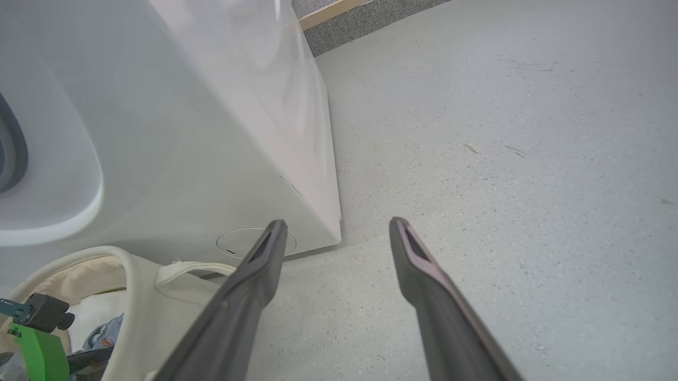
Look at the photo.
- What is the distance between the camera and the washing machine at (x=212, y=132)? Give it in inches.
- 8.2 in
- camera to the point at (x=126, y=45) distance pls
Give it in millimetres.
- 150 mm
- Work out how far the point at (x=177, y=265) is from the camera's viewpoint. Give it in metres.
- 0.306 m
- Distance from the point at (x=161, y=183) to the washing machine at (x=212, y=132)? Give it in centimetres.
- 9.2 cm
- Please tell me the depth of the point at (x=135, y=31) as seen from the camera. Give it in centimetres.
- 14.6 cm
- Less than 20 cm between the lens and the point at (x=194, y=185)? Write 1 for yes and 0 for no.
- 0
